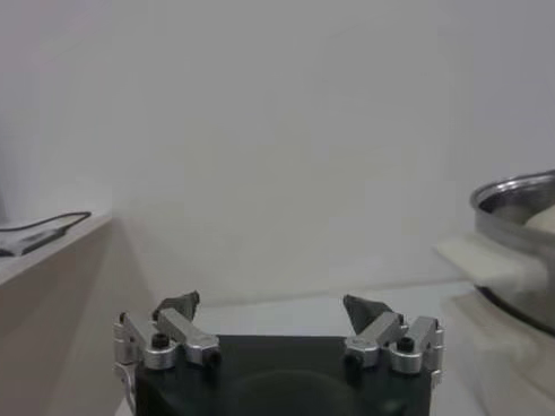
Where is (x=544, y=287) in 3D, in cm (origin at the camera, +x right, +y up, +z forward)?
(18.1, -5.4, 26.0)

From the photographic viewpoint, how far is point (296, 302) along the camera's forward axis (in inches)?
25.78

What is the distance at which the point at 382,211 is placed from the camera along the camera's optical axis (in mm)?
639

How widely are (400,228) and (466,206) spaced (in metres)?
0.113

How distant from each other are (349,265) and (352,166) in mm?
172

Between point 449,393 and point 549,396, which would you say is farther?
point 449,393

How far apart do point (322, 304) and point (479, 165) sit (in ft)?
1.130

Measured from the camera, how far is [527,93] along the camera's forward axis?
59.8 cm

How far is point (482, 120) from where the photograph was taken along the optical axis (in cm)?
60.7

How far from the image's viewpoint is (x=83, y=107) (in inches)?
24.15

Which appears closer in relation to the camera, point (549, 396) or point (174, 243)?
point (549, 396)

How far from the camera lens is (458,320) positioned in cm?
32.8

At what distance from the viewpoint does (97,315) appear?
2.287 ft

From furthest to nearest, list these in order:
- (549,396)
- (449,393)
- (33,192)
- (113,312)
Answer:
(113,312) → (33,192) → (449,393) → (549,396)

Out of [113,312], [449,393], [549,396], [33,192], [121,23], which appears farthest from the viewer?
[113,312]

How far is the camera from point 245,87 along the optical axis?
1.977 feet

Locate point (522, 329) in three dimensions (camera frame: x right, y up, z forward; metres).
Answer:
(0.182, -0.090, 0.283)

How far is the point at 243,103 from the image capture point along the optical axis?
0.608m

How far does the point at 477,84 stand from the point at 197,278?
1.862 ft

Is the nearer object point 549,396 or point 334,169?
point 549,396

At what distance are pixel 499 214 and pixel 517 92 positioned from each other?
317 millimetres

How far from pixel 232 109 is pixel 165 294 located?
358mm

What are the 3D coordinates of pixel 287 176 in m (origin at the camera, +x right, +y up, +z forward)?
(0.016, 0.052, 0.631)
